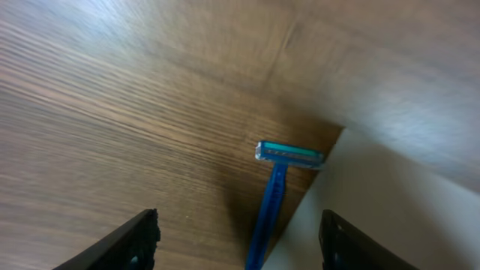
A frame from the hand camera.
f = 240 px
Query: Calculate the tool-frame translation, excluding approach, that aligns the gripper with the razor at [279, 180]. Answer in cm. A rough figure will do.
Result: It's 3 centimeters to the right and 3 centimeters down in the gripper's frame.
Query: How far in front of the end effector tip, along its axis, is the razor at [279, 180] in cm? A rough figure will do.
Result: 7 centimeters or so.
